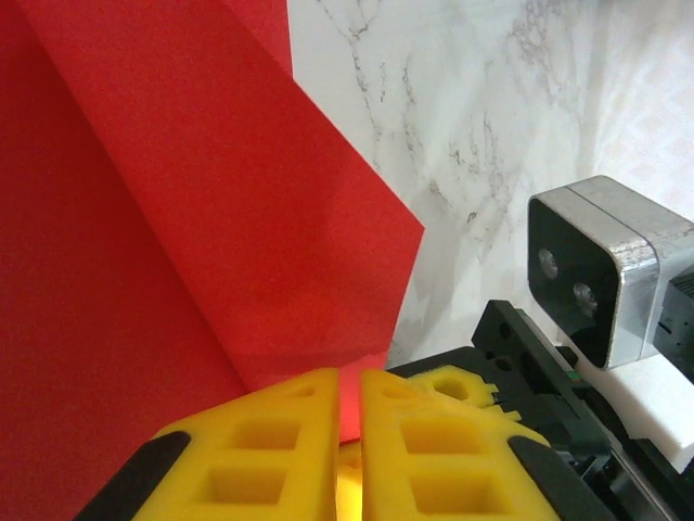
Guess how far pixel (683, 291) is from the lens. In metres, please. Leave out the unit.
0.094
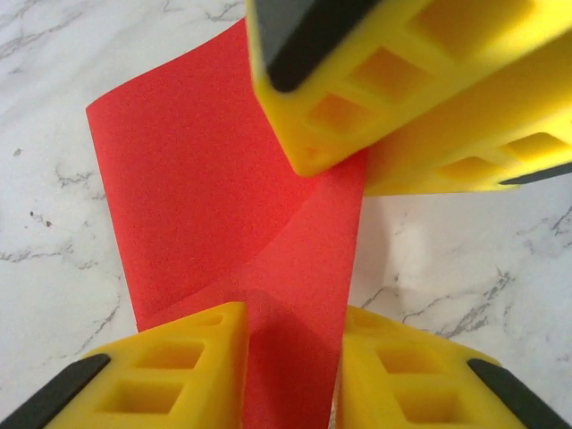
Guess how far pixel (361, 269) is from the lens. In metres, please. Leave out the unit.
0.106
